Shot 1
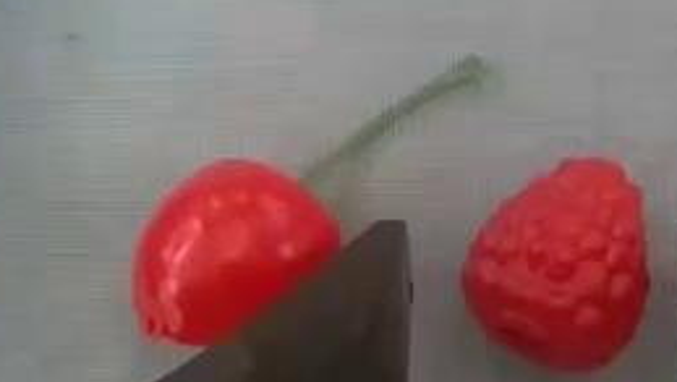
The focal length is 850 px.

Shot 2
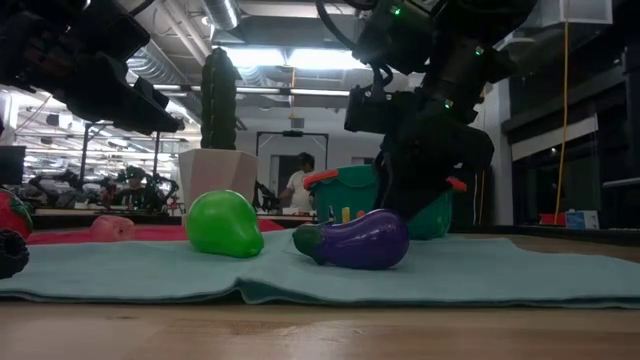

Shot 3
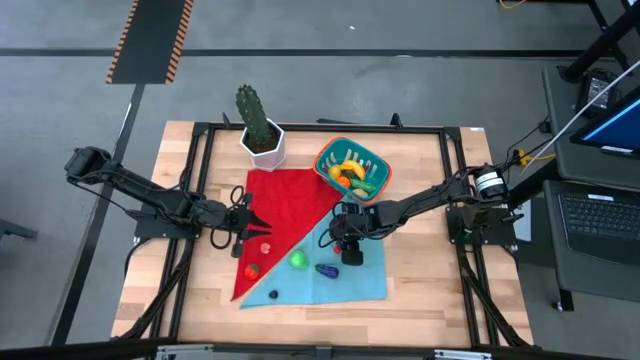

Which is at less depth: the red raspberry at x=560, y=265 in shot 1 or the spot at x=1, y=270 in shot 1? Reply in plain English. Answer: Looks like the red raspberry at x=560, y=265 in shot 1.
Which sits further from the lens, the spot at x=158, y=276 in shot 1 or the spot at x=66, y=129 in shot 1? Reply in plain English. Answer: My answer is the spot at x=66, y=129 in shot 1.
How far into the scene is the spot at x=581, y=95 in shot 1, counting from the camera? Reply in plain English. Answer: Estimated at 11.7 cm.
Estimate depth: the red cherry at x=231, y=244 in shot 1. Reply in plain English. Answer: Estimated at 10.2 cm.
